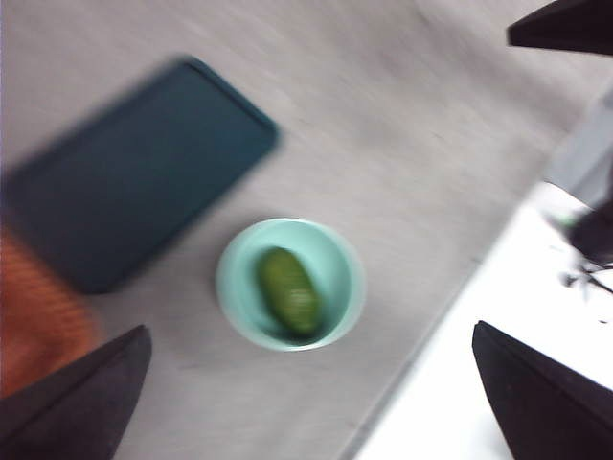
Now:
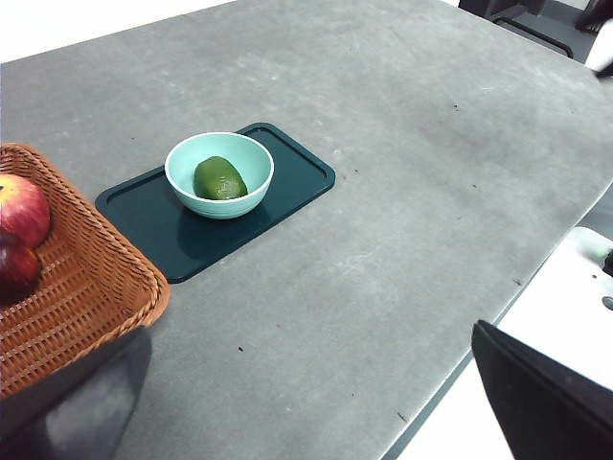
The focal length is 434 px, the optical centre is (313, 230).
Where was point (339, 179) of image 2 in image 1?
[282, 136]
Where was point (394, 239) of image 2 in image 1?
[345, 215]
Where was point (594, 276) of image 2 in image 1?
[552, 247]
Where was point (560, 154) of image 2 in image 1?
[536, 86]
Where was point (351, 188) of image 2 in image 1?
[299, 148]
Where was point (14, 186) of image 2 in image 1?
out of view
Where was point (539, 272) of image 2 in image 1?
[497, 245]
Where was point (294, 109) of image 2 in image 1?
[226, 30]
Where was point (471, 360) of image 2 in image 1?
[420, 356]
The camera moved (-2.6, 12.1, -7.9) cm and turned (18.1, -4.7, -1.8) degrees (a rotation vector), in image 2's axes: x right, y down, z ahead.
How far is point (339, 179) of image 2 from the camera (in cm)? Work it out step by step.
Match in image 1: (282, 136)
Lens distortion: small
With the camera's turn undone = (282, 136) rotated by (-18.1, 4.7, 1.8) degrees = (319, 274)
Shift in y = 274 - 179 = 95 px
Pixels from centre = 274 - 230 = 44 px
Depth = (focal length · move down - pixels from centre · move ahead) / shift = (434 · 12.1 - 44 · (-7.9)) / 95 = (5251.4 - (-347.6)) / 95 = 5599 / 95 = 58.9 cm
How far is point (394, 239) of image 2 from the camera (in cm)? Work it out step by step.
Match in image 1: (345, 215)
Lens distortion: small
With the camera's turn undone = (345, 215) rotated by (-18.1, 4.7, 1.8) degrees = (382, 358)
Shift in y = 358 - 239 = 119 px
Pixels from centre = 358 - 230 = 128 px
Depth = (focal length · move down - pixels from centre · move ahead) / shift = (434 · 12.1 - 128 · (-7.9)) / 119 = (5251.4 - (-1011.2)) / 119 = 6262.6 / 119 = 52.6 cm
